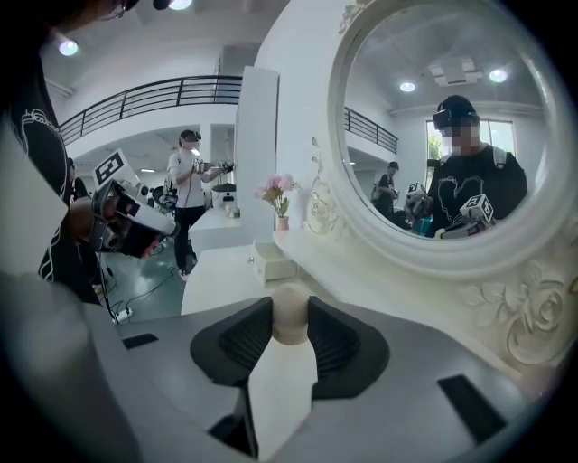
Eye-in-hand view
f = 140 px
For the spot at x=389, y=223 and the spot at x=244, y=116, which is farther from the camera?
The spot at x=244, y=116.
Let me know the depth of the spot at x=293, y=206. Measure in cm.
Around 68.7 centimeters.
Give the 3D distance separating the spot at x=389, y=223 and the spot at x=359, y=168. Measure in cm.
Around 15.9 centimeters.
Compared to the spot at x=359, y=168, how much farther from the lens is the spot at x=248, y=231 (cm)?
Around 65.0 centimeters.
